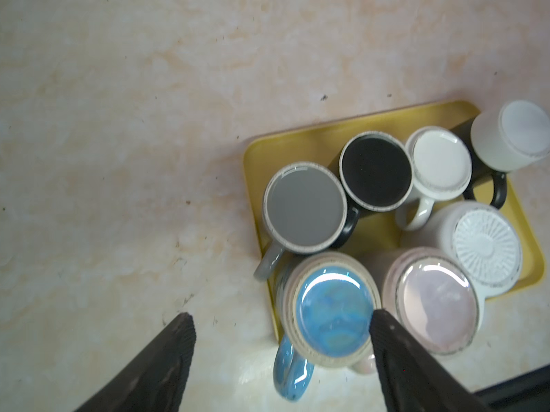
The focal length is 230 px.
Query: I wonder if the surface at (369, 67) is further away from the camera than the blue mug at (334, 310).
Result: Yes
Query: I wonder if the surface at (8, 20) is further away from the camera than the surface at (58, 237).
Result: Yes
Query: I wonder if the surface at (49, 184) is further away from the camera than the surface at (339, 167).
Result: Yes
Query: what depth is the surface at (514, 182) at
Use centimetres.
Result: About 34.4 centimeters
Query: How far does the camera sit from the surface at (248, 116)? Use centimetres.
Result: About 33.9 centimeters
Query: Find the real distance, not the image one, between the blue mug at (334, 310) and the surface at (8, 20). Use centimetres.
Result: About 58.5 centimeters
